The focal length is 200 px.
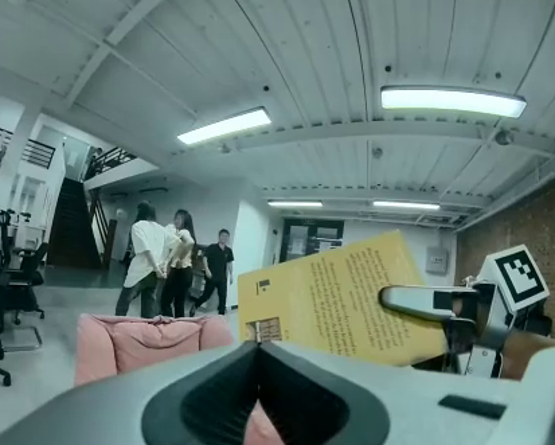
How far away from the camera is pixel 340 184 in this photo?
4.177m

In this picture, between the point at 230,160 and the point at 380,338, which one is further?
the point at 230,160

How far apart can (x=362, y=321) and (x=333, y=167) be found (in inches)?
140.56

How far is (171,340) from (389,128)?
273.3 cm

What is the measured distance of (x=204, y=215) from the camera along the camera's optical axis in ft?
14.444

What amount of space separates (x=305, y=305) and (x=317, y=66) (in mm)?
2084

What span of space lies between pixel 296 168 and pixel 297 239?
218.7 cm

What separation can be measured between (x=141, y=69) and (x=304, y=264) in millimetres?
2416

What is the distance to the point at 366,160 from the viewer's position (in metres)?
3.106

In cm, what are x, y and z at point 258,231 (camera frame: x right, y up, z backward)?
(-45.5, -22.4, -490.8)

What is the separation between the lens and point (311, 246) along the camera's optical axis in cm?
527.3

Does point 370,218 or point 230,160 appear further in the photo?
point 370,218

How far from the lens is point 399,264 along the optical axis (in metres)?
0.225

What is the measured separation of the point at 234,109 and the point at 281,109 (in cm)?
57.0

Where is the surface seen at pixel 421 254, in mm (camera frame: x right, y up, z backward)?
(3750, -753, -4723)

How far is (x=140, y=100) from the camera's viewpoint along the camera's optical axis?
6.738 feet

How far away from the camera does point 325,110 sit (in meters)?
2.202

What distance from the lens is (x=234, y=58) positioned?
158.9 centimetres

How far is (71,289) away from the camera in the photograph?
6.647 ft

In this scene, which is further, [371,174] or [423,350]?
[371,174]

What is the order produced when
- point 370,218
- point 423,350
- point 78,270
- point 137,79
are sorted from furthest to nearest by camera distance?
point 370,218, point 78,270, point 137,79, point 423,350

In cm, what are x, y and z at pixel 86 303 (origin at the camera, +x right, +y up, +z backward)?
(-292.5, -118.5, -218.4)

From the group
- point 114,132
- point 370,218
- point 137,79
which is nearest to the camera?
point 137,79
